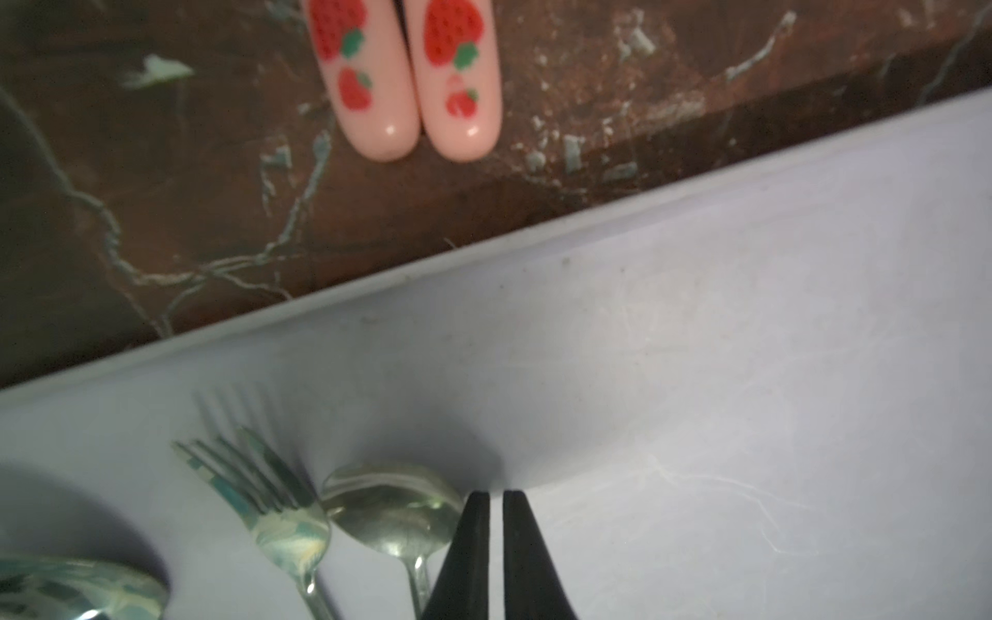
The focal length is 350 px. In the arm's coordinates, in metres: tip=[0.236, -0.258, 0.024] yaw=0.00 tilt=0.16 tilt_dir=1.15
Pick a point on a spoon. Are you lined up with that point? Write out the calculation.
Spoon: pixel (391, 510)
Where the gripper would land: (494, 483)
Error right in the image ~ -0.028 m
Error up in the image ~ 0.001 m
Image right, in the arm's axes = (cos(yaw), sin(yaw)) = (cos(0.00), sin(0.00)) = (1.000, 0.000)
Image up, in the arm's axes = (-sin(yaw), cos(yaw)) = (0.000, 1.000)
Move = error right * image right + error up * image up = -0.028 * (1.000, 0.000) + 0.001 * (0.000, 1.000) = (-0.028, 0.001) m
New position = tip + move = (0.236, -0.258) + (-0.028, 0.001) = (0.208, -0.257) m
Distance to move = sqrt((-0.028)**2 + 0.001**2) = 0.028 m
Lined up (within 0.02 m)? 0.028 >= 0.02, so no
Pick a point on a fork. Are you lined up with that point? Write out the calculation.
Fork: pixel (257, 484)
Where the gripper would land: (494, 483)
Error right in the image ~ -0.066 m
Error up in the image ~ 0.005 m
Image right, in the arm's axes = (cos(yaw), sin(yaw)) = (cos(0.00), sin(0.00)) = (1.000, 0.000)
Image up, in the arm's axes = (-sin(yaw), cos(yaw)) = (0.000, 1.000)
Move = error right * image right + error up * image up = -0.066 * (1.000, 0.000) + 0.005 * (0.000, 1.000) = (-0.066, 0.005) m
New position = tip + move = (0.236, -0.258) + (-0.066, 0.005) = (0.170, -0.253) m
Distance to move = sqrt((-0.066)**2 + 0.005**2) = 0.066 m
Lined up (within 0.02 m)? 0.066 >= 0.02, so no
